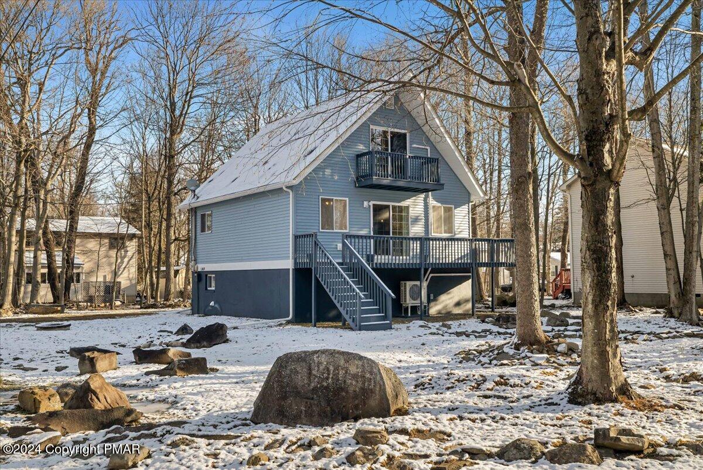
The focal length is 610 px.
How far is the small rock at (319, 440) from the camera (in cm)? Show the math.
Edge pixels: (308, 441), (328, 441)
True size ≈ 19.1 cm
Size in the image = 328 − 308 = 20 px
Depth = focal length × true size / size in the image = 610 × 19.1 / 20 = 582.5 cm
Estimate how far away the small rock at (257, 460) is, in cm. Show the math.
Edge pixels: (246, 463), (268, 457)
True size ≈ 20.3 cm
Size in the image = √((268 − 246)² + (463 − 457)²) = 23 px
Depth = focal length × true size / size in the image = 610 × 20.3 / 23 = 538.4 cm
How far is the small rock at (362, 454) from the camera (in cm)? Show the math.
Edge pixels: (345, 457), (383, 453)
True size ≈ 32.6 cm
Size in the image = √((383 − 345)² + (457 − 453)²) = 38 px
Depth = focal length × true size / size in the image = 610 × 32.6 / 38 = 523.3 cm
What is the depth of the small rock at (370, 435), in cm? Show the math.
Edge pixels: (352, 436), (389, 438)
True size ≈ 33.9 cm
Size in the image = √((389 − 352)² + (438 − 436)²) = 37 px
Depth = focal length × true size / size in the image = 610 × 33.9 / 37 = 558.9 cm
